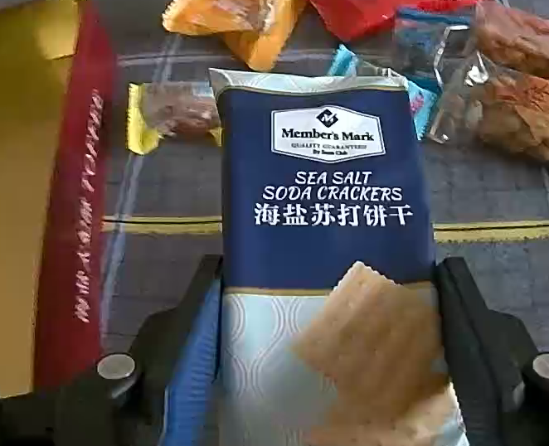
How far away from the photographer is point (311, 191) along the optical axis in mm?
123

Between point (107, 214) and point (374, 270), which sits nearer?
point (374, 270)

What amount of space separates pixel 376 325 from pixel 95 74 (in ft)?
0.690

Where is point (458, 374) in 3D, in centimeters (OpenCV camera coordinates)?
(3.5, 3.1, 9.4)

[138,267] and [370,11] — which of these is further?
[370,11]

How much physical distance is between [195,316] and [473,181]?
0.553ft

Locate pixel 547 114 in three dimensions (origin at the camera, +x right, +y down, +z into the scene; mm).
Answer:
(128, -48, 211)

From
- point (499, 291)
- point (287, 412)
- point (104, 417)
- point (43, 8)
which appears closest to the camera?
point (104, 417)

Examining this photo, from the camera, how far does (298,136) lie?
0.129m

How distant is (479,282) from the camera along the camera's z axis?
0.655 feet

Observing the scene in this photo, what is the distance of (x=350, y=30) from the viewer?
0.268m

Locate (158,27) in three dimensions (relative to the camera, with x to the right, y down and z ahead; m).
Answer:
(-0.076, -0.122, 0.304)

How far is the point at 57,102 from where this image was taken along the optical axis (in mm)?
281

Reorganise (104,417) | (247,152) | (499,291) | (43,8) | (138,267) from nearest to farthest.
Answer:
(104,417)
(247,152)
(499,291)
(138,267)
(43,8)

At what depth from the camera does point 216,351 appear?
10.7 cm

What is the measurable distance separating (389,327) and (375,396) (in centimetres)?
1.6

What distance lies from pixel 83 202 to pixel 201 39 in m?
0.134

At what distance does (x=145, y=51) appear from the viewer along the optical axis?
29.3 cm

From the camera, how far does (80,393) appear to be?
0.076 meters

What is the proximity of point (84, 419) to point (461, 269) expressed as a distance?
0.081 metres

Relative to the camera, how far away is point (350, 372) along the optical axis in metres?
0.106

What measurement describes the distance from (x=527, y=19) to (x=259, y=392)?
251mm

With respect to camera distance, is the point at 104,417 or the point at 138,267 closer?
the point at 104,417
